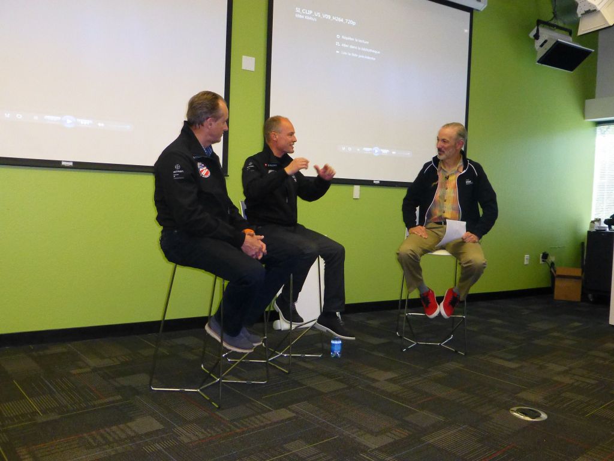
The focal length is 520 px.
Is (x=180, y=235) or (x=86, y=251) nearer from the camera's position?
(x=180, y=235)

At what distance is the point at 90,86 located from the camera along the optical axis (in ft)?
10.00

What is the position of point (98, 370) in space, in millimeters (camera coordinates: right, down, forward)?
(-1028, 689, 2568)

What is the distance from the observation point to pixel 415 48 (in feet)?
14.3

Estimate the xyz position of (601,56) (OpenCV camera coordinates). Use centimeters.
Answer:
(326, -193, 577)

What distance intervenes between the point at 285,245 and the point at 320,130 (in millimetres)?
1581

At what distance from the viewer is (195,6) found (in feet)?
10.9

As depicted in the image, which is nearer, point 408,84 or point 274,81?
point 274,81

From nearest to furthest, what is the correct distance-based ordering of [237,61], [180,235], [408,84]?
[180,235], [237,61], [408,84]

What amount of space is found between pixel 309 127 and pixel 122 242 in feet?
5.09

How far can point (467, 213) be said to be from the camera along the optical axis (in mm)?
3334

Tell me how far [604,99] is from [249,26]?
4192mm

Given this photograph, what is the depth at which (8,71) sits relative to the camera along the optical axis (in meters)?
2.81

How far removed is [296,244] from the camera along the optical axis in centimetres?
259

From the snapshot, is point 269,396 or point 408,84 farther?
point 408,84

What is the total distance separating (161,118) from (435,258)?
2675 millimetres

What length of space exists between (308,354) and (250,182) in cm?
103

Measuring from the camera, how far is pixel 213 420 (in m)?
2.00

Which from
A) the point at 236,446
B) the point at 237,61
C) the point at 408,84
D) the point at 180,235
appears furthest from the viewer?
the point at 408,84

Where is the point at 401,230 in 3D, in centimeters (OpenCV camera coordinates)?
(81, 0, 448)

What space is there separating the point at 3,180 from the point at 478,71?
157 inches

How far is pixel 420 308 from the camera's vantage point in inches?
181

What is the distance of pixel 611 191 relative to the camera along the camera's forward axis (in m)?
5.81
